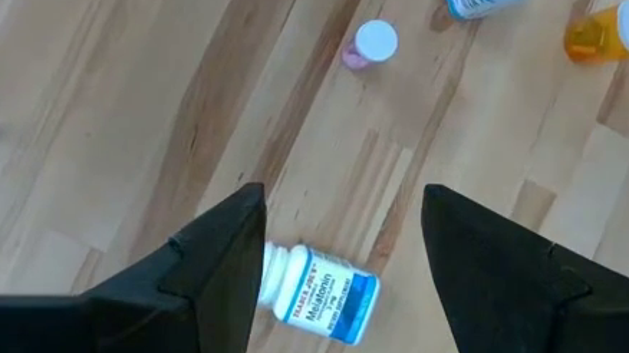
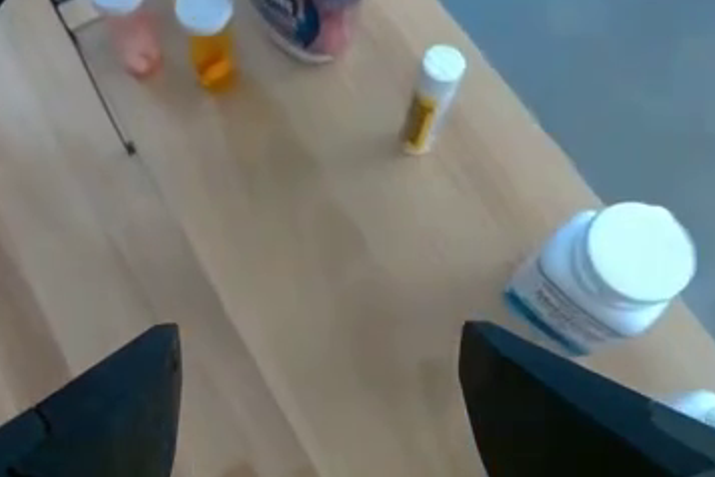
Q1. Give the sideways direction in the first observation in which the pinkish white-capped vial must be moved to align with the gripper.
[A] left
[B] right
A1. A

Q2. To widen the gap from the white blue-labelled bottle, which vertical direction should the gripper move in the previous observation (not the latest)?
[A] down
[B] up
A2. B

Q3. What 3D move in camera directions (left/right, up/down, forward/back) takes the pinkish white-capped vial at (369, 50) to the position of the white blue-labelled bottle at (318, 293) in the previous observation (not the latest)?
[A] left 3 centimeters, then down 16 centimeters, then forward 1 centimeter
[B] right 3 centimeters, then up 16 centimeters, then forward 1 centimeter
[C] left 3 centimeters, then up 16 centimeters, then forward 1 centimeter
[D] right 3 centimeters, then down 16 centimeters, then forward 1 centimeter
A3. A

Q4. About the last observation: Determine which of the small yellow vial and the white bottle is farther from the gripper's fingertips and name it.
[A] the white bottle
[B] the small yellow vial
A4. B

